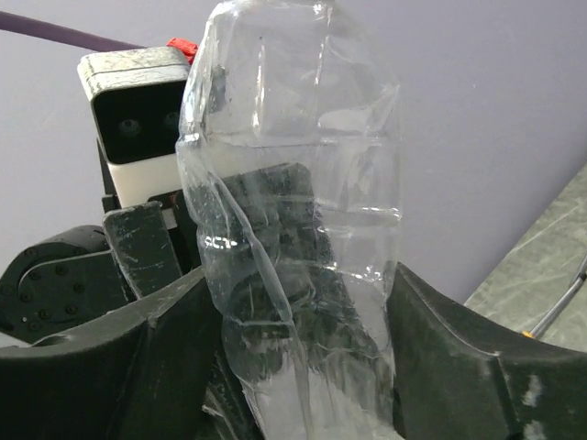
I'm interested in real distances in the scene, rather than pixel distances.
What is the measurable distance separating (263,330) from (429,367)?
49 mm

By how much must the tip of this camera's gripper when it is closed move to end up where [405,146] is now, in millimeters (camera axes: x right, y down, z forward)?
(155, -122, 404)

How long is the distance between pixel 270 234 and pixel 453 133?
519 millimetres

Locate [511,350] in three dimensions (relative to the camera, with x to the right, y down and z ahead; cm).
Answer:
(3.6, 2.2, 6.4)

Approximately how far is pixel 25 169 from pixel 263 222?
0.548 metres

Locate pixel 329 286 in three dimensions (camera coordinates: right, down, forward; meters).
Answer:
(0.011, 0.019, 0.114)

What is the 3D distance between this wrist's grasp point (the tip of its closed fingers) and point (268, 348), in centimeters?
4.0

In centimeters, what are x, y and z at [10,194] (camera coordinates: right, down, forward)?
(-36.8, -3.3, 54.0)

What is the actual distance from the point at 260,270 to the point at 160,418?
4.2cm

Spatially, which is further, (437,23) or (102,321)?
(437,23)

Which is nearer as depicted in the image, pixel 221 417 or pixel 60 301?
pixel 221 417

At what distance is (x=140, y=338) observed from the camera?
83 mm

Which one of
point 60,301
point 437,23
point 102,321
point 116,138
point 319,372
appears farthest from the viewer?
point 437,23

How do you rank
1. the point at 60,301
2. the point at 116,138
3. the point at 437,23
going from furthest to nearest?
the point at 437,23 → the point at 60,301 → the point at 116,138

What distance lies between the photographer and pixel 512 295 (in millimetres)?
519

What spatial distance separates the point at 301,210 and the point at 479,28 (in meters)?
0.556

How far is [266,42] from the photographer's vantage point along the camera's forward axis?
10.2cm

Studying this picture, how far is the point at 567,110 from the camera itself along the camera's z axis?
563 mm

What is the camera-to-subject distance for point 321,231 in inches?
4.42

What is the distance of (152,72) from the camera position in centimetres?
15.9

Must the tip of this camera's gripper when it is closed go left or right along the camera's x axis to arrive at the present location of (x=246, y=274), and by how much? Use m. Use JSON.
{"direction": "left", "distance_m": 0.017}

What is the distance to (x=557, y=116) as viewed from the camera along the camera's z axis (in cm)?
56.4

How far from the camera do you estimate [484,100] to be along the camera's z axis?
550mm

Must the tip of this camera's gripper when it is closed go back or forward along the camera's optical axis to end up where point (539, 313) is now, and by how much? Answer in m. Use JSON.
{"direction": "forward", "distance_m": 0.317}

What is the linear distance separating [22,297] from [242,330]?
0.600ft

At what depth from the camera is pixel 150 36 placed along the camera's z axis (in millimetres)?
498

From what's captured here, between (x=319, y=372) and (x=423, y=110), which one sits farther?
(x=423, y=110)
